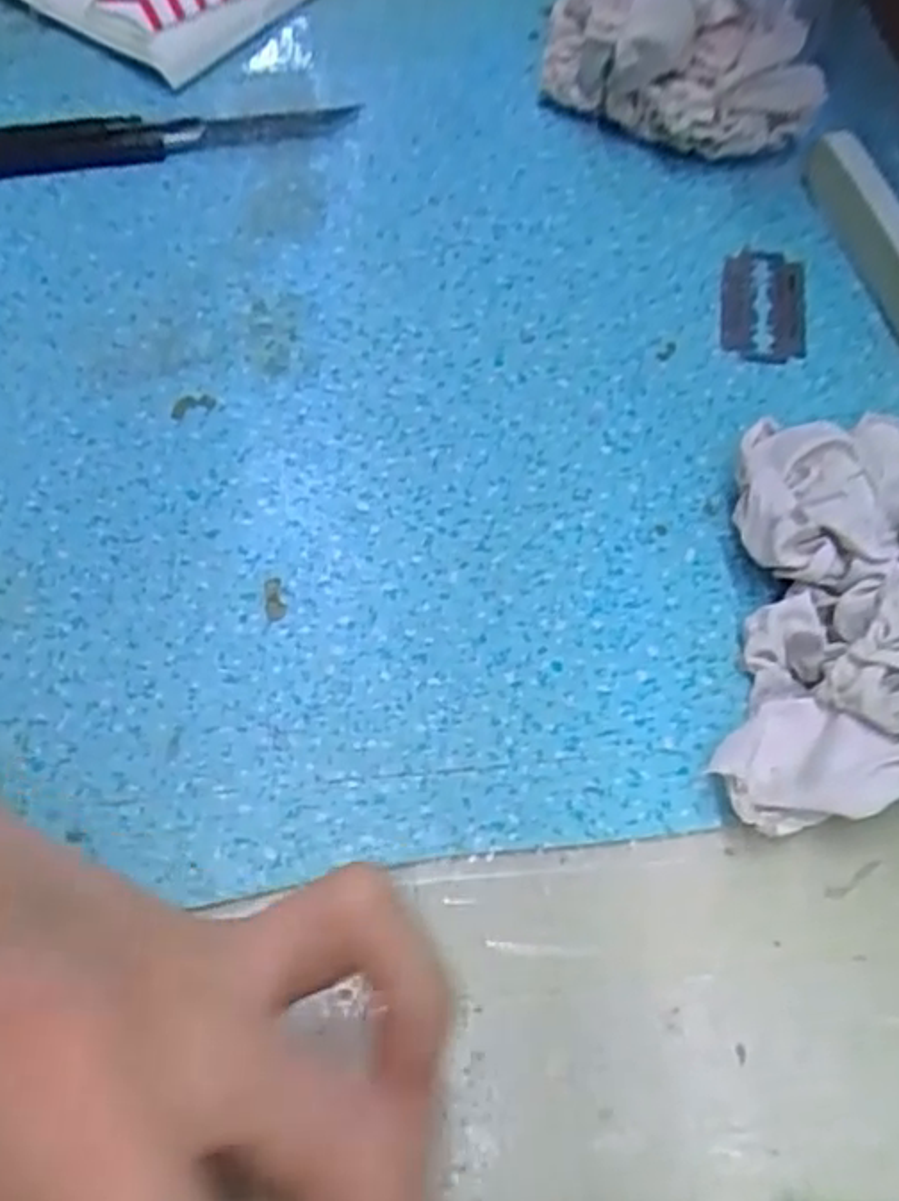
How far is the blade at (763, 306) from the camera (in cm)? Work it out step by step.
Edges: (762, 250), (762, 364)
Physical size ≈ 3.1 cm
Size in pixels = 364 - 250 = 114 px
Focal length ≈ 1070 px
Depth = focal length × physical size / size in pixels = 1070 × 3.1 / 114 = 29.1 cm
